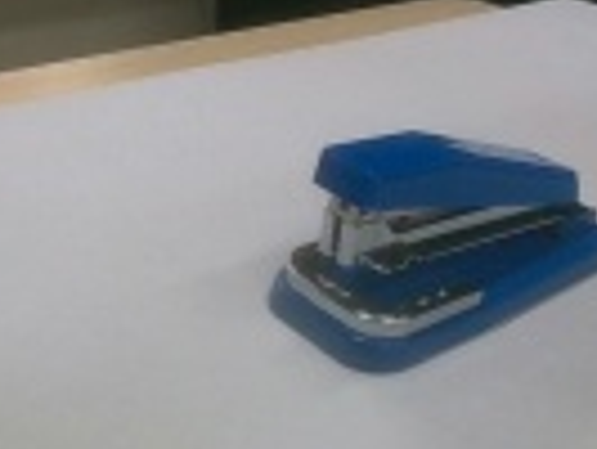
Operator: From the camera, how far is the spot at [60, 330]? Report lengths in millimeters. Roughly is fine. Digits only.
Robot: 307
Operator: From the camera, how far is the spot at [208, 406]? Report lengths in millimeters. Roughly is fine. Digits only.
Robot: 280
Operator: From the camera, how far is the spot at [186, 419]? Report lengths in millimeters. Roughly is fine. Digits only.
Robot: 274
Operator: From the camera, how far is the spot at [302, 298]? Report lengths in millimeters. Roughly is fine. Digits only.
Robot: 315
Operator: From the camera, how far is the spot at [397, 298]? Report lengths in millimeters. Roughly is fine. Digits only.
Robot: 309
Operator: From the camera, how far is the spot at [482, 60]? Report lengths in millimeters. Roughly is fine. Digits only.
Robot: 598
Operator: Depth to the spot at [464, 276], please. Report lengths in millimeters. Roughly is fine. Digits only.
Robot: 328
